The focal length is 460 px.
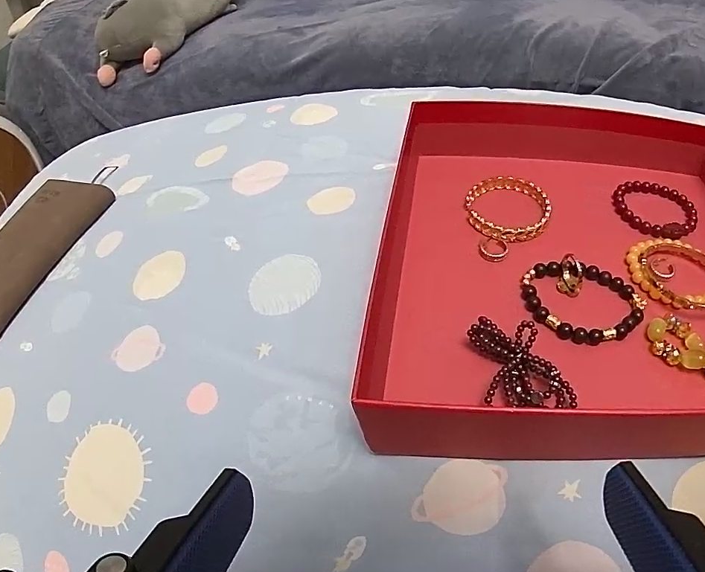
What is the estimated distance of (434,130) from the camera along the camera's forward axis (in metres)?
0.327

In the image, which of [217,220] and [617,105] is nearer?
[217,220]

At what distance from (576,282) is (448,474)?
127 mm

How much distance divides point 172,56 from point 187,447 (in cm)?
97.9

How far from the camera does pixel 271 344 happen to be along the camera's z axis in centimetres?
25.1

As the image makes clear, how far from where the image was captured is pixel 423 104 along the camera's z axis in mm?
314

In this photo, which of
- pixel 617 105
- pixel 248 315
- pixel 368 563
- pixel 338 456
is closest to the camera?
pixel 368 563

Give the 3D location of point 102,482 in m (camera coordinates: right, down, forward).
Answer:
(-0.144, 0.102, 0.211)

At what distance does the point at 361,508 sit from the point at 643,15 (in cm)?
114.9

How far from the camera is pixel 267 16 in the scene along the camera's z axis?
38.14 inches

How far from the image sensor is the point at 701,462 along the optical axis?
0.158 metres

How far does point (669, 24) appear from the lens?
0.711 meters

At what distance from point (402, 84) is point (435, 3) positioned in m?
0.225

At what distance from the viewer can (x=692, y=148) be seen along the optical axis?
0.274 meters

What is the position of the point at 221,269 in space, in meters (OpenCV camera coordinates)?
(-0.089, -0.012, 0.302)

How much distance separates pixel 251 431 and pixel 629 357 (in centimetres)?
19.7

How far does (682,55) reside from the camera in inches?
25.35

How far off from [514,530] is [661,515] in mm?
110

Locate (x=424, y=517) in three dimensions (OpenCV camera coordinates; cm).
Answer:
(2.8, 9.7, 17.4)

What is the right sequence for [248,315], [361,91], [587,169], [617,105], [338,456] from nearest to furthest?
[338,456] < [248,315] < [587,169] < [617,105] < [361,91]

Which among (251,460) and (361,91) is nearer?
(251,460)

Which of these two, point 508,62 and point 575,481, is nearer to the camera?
point 575,481

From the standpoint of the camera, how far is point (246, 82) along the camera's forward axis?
856 millimetres
